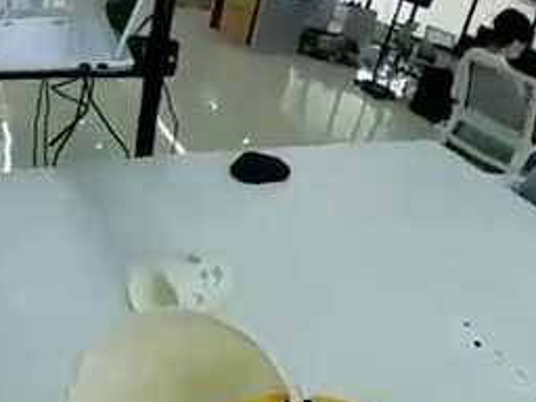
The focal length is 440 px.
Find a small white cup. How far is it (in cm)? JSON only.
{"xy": [193, 283], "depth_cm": 37.4}
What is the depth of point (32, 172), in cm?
54.3
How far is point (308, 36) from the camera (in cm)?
517.8
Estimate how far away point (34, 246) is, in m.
0.429
